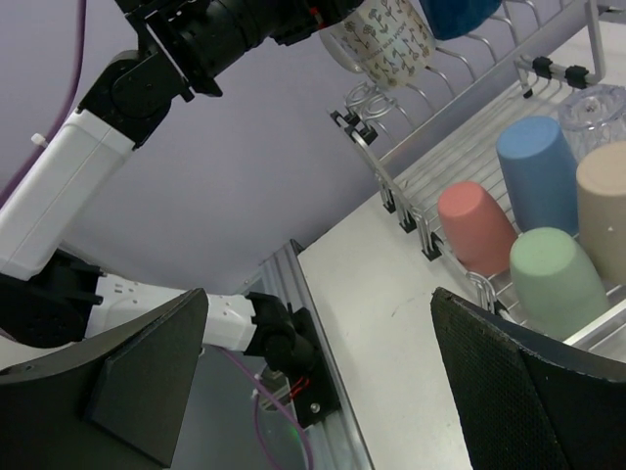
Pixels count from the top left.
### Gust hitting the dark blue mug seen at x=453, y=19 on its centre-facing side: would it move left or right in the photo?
Right.

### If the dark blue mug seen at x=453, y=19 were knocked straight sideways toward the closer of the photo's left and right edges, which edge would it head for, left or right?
Right.

